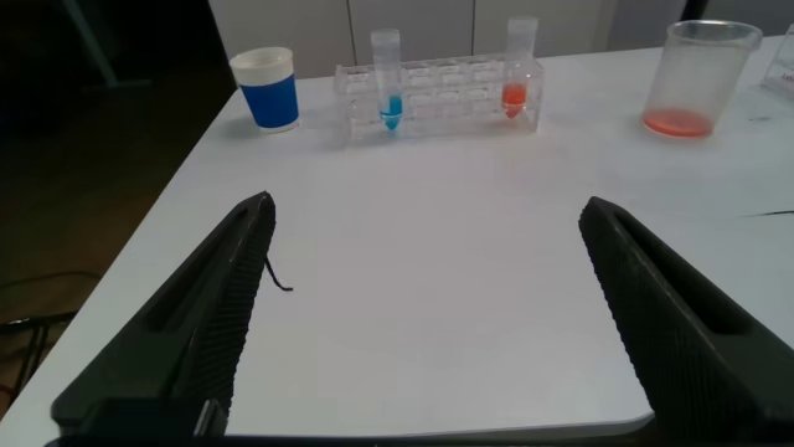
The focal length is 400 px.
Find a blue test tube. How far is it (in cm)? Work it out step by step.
Pixel: (385, 37)
Edge pixels: (384, 30), (394, 129)
Apparent span = sqrt((394 - 384)^2 + (129 - 30)^2) = 100 px
Actual span ≈ 11.0 cm
Depth = focal length * actual span / apparent span = 400 * 11.0 / 100 = 44.0 cm
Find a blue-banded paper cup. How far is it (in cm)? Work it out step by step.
Pixel: (263, 70)
Edge pixels: (260, 49), (268, 132)
Apparent span = sqrt((268 - 260)^2 + (132 - 49)^2) = 83 px
Actual span ≈ 10.7 cm
Depth = focal length * actual span / apparent span = 400 * 10.7 / 83 = 51.6 cm
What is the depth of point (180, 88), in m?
2.93
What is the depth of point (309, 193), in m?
0.43
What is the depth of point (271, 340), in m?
0.29
